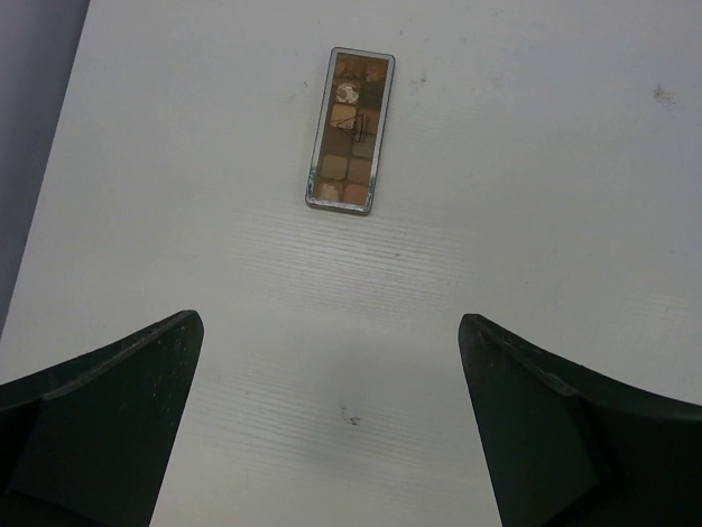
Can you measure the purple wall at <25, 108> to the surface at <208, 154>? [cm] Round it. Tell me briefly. Approximately 16 cm.
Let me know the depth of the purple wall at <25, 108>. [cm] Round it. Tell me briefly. 36 cm.
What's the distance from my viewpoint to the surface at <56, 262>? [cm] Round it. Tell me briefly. That's 34 cm.
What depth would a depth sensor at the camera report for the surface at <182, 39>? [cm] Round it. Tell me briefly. Close to 36 cm.
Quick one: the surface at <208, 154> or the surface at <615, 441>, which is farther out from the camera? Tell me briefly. Farther: the surface at <208, 154>
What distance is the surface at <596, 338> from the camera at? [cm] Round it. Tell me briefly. Close to 33 cm.
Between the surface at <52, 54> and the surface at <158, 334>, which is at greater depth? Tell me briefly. The more distant is the surface at <52, 54>.
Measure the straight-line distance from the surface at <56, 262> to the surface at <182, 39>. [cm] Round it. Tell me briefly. approx 21 cm
